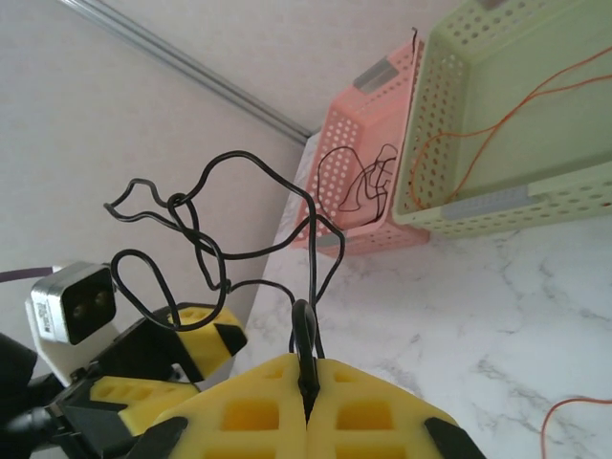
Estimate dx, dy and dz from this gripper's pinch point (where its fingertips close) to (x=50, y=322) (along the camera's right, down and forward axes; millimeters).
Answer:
(-154, 19, 132)

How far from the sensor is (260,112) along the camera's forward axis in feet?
2.99

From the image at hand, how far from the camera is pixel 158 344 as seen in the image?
28.8 centimetres

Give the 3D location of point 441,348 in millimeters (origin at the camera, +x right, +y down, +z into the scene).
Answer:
(139, 119, 387)

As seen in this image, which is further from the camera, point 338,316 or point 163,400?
point 338,316

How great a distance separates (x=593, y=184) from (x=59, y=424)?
1.253ft

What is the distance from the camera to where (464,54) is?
50.5 cm

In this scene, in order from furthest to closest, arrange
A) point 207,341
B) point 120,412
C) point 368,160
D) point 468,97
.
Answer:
point 368,160
point 468,97
point 207,341
point 120,412

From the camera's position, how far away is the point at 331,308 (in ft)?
1.88

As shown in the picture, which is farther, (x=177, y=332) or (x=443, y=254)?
(x=443, y=254)

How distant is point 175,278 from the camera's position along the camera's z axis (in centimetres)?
79.3

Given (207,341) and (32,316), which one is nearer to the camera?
(32,316)

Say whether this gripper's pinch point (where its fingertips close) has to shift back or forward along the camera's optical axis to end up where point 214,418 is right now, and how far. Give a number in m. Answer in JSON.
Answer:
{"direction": "back", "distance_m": 0.028}

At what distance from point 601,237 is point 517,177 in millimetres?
106

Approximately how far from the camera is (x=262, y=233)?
90.8 centimetres

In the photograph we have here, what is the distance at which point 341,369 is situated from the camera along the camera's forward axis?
0.08 m

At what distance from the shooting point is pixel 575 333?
292 mm

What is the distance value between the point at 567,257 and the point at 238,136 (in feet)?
2.44

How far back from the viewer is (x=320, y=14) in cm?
60.9

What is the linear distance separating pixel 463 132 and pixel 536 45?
4.75 inches

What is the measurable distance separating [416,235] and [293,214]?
41.1 centimetres

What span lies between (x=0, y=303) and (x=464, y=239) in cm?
70.8

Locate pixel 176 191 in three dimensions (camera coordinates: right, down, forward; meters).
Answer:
(-0.280, -0.088, 0.814)

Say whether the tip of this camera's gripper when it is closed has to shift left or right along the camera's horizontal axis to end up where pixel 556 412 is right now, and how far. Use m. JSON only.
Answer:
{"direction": "right", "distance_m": 0.188}

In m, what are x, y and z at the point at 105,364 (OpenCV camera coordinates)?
(-0.130, 0.086, 0.244)

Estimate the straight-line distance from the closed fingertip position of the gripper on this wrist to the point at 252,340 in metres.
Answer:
0.69

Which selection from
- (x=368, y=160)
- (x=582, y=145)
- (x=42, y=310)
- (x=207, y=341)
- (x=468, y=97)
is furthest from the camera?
(x=368, y=160)
